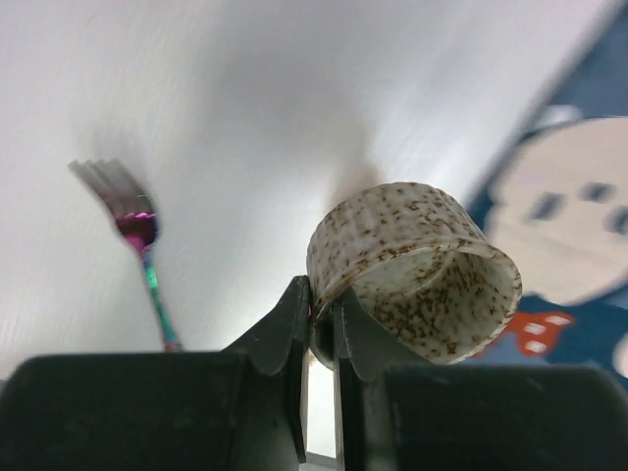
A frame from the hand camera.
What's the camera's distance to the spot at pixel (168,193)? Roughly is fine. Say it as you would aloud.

Nine inches

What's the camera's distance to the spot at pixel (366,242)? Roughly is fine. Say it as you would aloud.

Five inches

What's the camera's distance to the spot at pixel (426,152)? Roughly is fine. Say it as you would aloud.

Nine inches

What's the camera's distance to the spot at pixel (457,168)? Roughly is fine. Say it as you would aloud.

Nine inches

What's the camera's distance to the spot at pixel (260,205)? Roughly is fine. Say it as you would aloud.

Nine inches

